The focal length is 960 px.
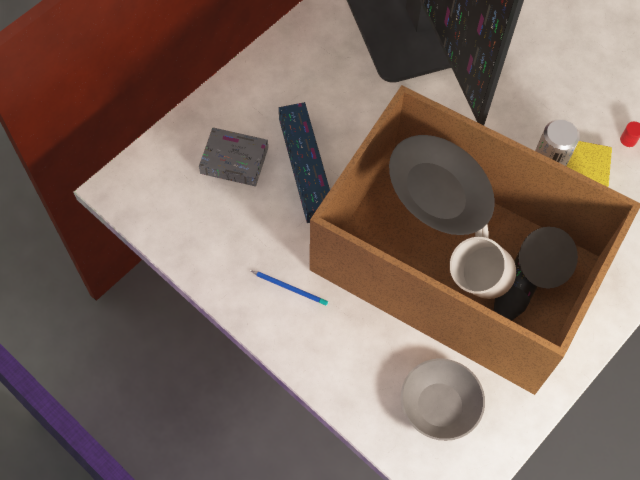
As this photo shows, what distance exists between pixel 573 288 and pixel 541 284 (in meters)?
0.078

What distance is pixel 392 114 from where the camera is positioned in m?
1.402

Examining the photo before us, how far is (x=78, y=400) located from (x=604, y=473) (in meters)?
1.107

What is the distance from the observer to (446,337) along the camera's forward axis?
1382mm

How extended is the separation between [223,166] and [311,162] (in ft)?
0.455

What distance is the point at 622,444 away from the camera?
2000 millimetres

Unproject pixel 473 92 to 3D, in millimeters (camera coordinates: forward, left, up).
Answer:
(1432, -230, 221)

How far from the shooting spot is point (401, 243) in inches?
58.18

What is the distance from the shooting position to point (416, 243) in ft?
4.850

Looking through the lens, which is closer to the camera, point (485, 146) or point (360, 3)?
point (485, 146)

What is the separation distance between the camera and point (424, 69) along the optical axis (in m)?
1.612

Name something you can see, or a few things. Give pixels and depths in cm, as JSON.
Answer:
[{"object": "plate", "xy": [441, 184], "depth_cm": 137.1}, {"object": "pen", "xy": [290, 287], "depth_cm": 143.7}]

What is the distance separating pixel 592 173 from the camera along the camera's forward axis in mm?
1512

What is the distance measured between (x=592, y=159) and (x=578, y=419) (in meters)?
0.720

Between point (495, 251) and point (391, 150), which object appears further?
point (391, 150)

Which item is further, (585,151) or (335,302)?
(585,151)

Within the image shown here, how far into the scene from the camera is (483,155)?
1.421 m

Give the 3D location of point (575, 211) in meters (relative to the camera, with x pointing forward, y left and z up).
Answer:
(1.410, -0.377, 0.042)
